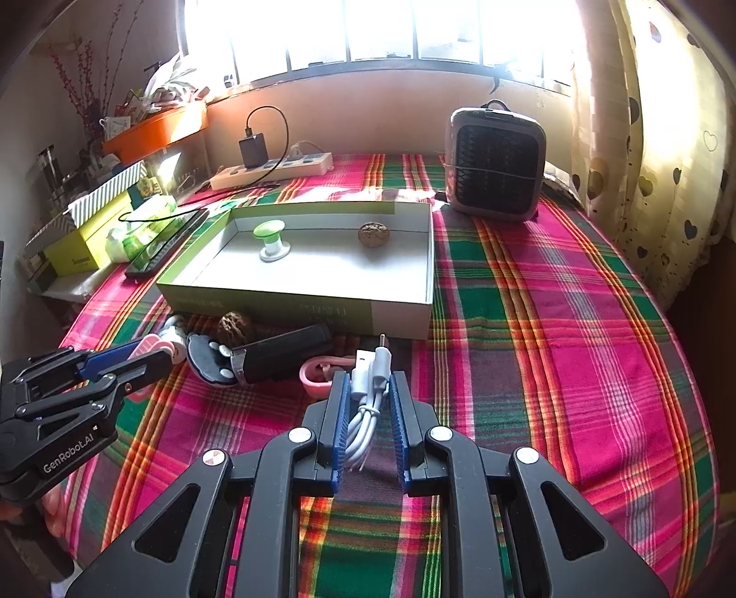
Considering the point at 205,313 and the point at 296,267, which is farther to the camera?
the point at 296,267

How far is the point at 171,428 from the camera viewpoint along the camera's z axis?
0.151 m

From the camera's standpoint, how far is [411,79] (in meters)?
0.430

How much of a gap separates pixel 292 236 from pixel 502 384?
256 millimetres

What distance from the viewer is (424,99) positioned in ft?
1.494

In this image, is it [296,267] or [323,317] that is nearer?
[323,317]

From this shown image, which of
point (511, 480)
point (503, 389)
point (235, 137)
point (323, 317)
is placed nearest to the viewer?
point (511, 480)

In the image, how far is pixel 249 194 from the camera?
435 millimetres

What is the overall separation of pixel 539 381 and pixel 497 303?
0.075 m

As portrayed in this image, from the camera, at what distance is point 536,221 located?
31.3cm

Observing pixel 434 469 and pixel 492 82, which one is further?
pixel 492 82

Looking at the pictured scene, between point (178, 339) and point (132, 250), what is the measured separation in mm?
274

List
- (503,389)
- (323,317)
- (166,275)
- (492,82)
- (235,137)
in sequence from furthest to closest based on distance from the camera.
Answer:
(235,137), (492,82), (166,275), (323,317), (503,389)

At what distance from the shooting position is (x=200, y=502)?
4.8 cm

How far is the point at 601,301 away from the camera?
20.3 centimetres

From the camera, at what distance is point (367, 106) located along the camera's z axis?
48.7 centimetres

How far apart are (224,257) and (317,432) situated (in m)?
0.270

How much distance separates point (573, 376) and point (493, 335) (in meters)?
0.070

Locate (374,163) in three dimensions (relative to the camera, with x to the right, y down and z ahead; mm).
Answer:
(16, -278, 493)

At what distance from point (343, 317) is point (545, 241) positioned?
0.839 ft

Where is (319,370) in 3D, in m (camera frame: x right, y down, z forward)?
(-0.028, 0.037, 0.168)

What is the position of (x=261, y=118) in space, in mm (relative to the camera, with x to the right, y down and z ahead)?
(-244, -445, 523)

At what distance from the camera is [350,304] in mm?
178
